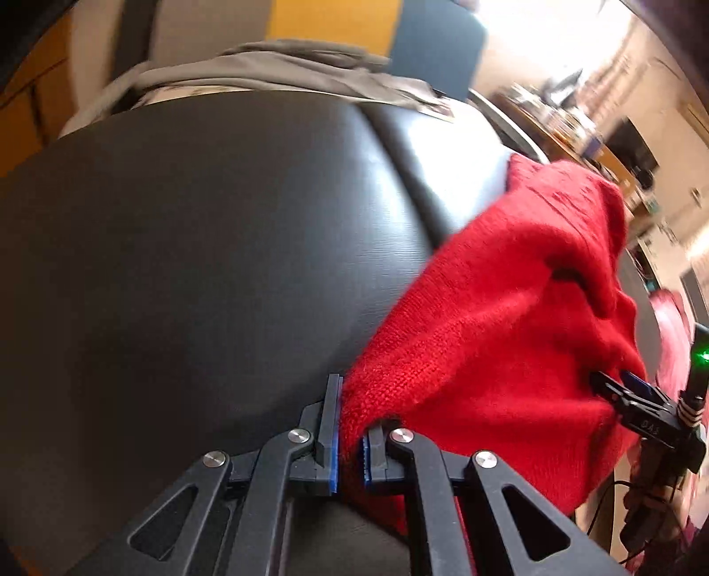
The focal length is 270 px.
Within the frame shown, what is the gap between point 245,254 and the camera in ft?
0.54

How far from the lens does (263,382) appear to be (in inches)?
5.20

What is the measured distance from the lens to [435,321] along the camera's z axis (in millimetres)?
114

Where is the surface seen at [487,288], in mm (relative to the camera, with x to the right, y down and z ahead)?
(71, -10, 127)

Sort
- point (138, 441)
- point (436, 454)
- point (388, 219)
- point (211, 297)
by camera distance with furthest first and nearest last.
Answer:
point (388, 219) > point (211, 297) > point (138, 441) > point (436, 454)

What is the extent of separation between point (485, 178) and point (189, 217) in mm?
347

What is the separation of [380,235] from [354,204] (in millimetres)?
36

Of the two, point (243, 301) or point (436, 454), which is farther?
point (243, 301)

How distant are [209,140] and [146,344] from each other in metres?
0.22

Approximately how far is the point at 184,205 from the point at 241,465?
7.48 inches

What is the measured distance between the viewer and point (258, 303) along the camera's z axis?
0.497 feet

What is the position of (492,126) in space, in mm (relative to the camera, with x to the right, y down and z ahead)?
(527, -668, 736)

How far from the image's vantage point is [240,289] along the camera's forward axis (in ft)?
0.50

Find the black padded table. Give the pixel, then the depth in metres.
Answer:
(186, 248), 0.155 metres

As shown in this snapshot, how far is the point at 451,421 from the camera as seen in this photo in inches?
4.81

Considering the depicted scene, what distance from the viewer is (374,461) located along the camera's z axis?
6.9 cm

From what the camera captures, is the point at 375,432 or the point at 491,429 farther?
the point at 491,429

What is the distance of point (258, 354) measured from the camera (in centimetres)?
13.8
